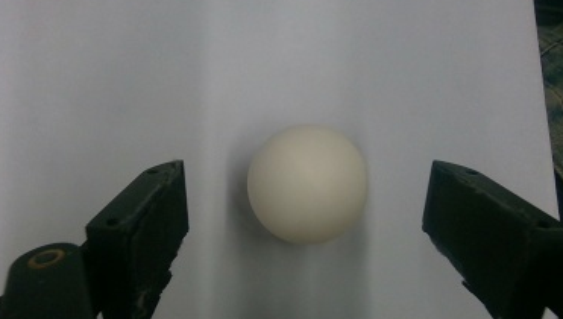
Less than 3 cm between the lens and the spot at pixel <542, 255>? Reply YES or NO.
NO
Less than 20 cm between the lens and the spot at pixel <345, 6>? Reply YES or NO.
YES
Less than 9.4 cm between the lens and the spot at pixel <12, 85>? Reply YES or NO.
NO
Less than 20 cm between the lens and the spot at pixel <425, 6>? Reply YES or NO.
YES
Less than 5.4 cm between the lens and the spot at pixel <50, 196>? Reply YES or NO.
NO
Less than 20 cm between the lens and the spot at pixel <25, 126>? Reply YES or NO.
YES
